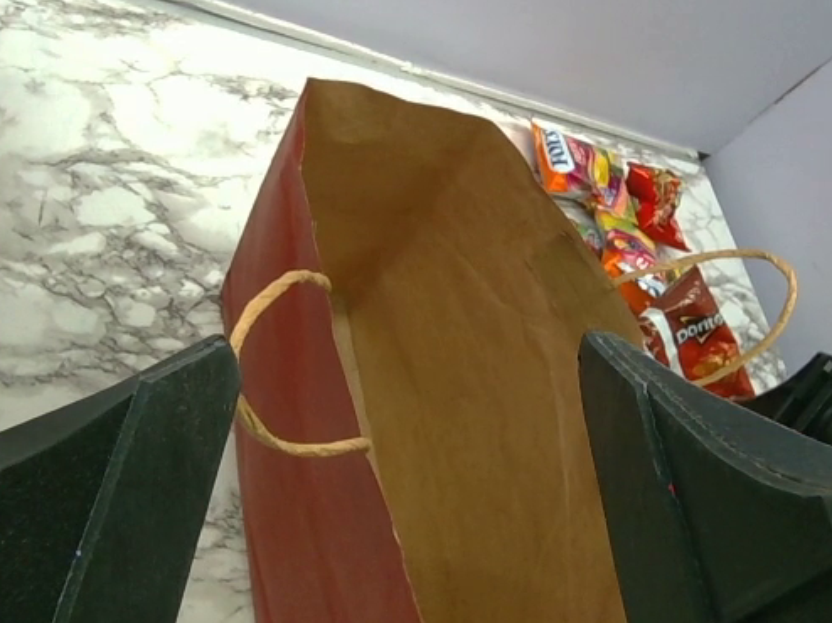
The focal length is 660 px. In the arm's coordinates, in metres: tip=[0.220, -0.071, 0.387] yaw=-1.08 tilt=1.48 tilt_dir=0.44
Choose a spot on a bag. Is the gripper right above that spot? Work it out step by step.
Bag: pixel (467, 408)
Spot straight below the gripper: (159, 580)
Offset right in the picture ≈ 0.174 m
Offset up in the picture ≈ 0.112 m
Picture right, in the arm's axes = (cos(yaw), sin(yaw)) = (cos(-1.08), sin(-1.08)) = (0.471, -0.882)
Picture up, in the arm's axes = (-sin(yaw), cos(yaw)) = (0.882, 0.471)
Move = offset right * picture right + offset up * picture up = 0.174 * (0.471, -0.882) + 0.112 * (0.882, 0.471) = (0.181, -0.101) m
Goal = tip + move = (0.220, -0.071) + (0.181, -0.101) = (0.401, -0.172) m
Distance to move = sqrt(0.181^2 + (-0.101)^2) = 0.207 m
Lined up (within 0.02 m)? 0.207 >= 0.02, so no
